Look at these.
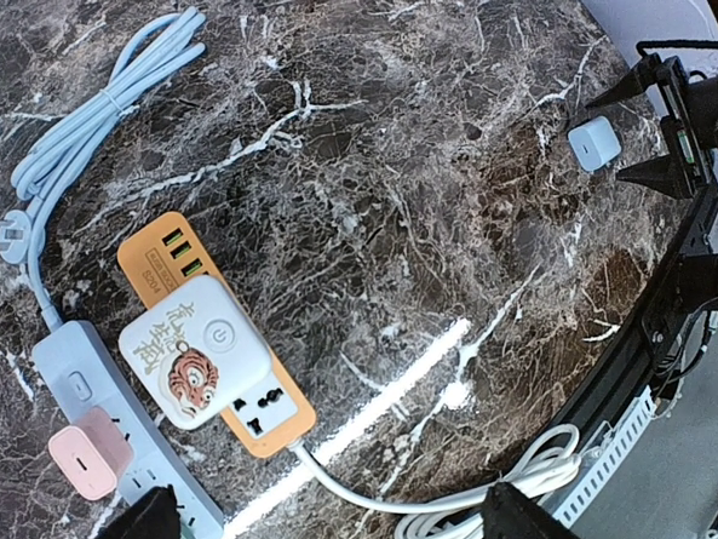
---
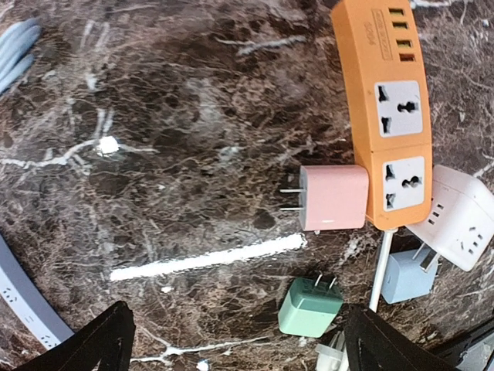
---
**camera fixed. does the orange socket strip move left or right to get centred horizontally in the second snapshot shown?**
left

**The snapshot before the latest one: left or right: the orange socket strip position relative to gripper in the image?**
left

